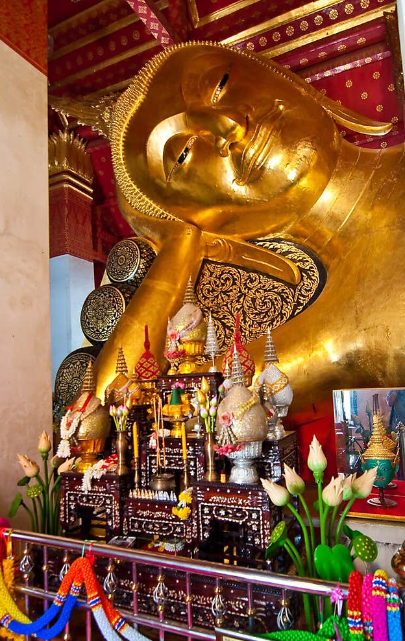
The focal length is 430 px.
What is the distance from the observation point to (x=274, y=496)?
44.7 inches

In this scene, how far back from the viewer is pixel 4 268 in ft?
7.40

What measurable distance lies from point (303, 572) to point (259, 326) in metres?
1.82

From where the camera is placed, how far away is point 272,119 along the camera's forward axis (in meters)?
2.79

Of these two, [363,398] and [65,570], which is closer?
[65,570]

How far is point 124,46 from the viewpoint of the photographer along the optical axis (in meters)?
4.38

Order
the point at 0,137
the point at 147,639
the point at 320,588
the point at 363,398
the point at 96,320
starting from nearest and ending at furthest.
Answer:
the point at 320,588 → the point at 147,639 → the point at 363,398 → the point at 0,137 → the point at 96,320

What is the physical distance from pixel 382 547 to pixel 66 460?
4.45 ft

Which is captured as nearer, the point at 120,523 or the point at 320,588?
the point at 320,588

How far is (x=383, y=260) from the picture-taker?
239 cm

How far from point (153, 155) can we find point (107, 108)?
1317 mm

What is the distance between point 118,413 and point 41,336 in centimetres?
90

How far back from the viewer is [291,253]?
2996 mm

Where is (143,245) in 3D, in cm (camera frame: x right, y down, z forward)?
(-46, -57, 349)

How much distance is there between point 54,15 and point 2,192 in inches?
111

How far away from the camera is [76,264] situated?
4755mm

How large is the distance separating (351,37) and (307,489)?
3511mm

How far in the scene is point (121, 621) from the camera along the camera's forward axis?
3.59 ft

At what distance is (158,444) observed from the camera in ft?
5.41

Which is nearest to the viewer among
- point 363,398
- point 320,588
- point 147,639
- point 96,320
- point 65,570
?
point 320,588

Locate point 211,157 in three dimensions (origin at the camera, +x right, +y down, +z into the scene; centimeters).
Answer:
(6, -106, 298)

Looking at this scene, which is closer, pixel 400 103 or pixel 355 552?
pixel 355 552

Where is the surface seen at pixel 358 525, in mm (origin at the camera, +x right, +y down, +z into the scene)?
(611, 807, 1612)
